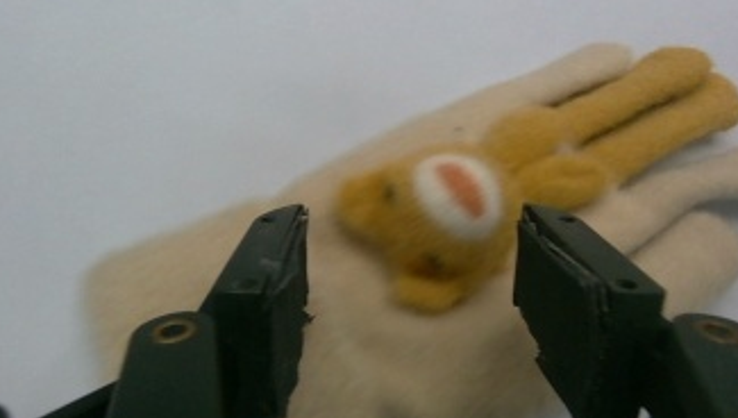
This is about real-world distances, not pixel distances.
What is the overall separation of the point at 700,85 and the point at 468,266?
11.7 centimetres

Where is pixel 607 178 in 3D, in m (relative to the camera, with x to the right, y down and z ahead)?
(0.068, -0.009, 0.139)

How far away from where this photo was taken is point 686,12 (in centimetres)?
21.0

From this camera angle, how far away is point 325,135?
168 mm

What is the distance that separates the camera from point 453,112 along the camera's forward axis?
16.4 cm

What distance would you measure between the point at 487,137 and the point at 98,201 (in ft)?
0.399

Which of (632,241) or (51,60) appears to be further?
(51,60)

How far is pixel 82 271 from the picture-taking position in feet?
0.459

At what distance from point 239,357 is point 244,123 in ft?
0.374

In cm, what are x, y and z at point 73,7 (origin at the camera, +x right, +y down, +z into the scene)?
(-12.2, -8.3, 20.4)

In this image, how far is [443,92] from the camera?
181mm

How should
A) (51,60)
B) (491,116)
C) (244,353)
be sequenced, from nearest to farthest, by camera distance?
(244,353) < (491,116) < (51,60)

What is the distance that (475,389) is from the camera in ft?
0.329

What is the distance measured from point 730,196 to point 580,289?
0.374 ft

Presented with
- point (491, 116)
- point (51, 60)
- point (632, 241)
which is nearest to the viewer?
point (632, 241)

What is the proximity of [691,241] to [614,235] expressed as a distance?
0.031 meters

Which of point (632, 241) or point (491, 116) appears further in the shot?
point (491, 116)

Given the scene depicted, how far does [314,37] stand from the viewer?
195 millimetres

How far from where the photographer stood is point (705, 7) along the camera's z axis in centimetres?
21.2

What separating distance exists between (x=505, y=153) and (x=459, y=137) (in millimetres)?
15

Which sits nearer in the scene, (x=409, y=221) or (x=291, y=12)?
(x=409, y=221)

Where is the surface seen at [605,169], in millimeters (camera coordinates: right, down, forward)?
(70, -12, 145)

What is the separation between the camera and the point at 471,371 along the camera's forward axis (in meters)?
0.103
